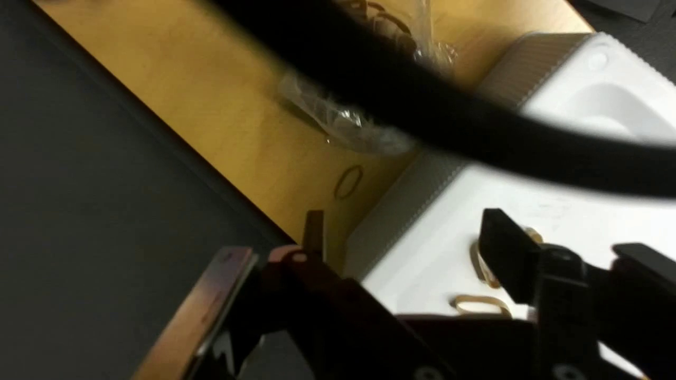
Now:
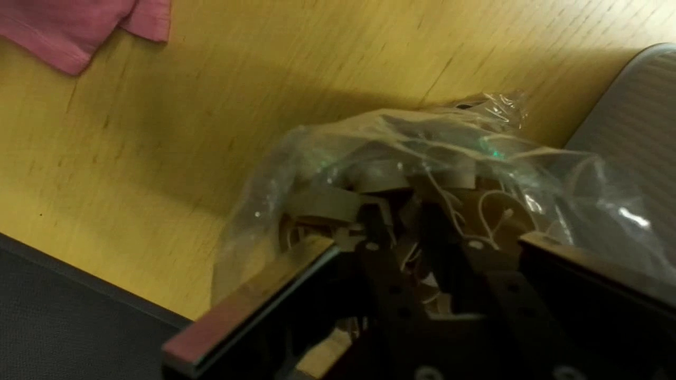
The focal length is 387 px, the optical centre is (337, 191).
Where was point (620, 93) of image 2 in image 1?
[510, 50]
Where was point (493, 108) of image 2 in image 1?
[440, 48]
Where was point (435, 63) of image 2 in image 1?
[412, 16]
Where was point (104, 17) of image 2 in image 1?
out of view
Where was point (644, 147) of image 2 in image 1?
[507, 69]
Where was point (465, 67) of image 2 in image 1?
[428, 22]
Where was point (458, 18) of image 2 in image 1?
out of view
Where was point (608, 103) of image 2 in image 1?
[503, 56]
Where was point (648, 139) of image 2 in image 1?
[510, 66]
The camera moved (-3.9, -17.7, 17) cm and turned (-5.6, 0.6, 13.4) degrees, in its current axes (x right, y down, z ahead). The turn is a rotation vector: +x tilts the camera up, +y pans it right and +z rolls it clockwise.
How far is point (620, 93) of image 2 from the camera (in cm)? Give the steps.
In image 1: (510, 50)
Lens distortion: small
Corrected for the turn = (510, 50) rotated by (5.6, -0.6, -13.4) degrees = (470, -32)
Shift in x = 470 − 620 = -150 px
Pixels from centre = 470 − 337 = 133 px
Depth = (focal length × move right − pixels from centre × move ahead) ÷ shift = (387 × (-3.9) − 133 × 17) ÷ (-150) = (-1509.3 − 2261) ÷ (-150) = -3770.3 ÷ (-150) = 25.1 cm
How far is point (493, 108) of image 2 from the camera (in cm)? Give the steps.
In image 1: (440, 48)
Lens distortion: small
Corrected for the turn = (440, 48) rotated by (5.6, -0.6, -13.4) degrees = (398, -17)
Shift in y = -17 − 108 = -125 px
Pixels from centre = -17 − 191 = -208 px
Depth = (focal length × move down − pixels from centre × move ahead) ÷ shift = (387 × (-17.7) − (-208) × 17) ÷ (-125) = (-6849.9 − (-3536)) ÷ (-125) = -3313.9 ÷ (-125) = 26.5 cm
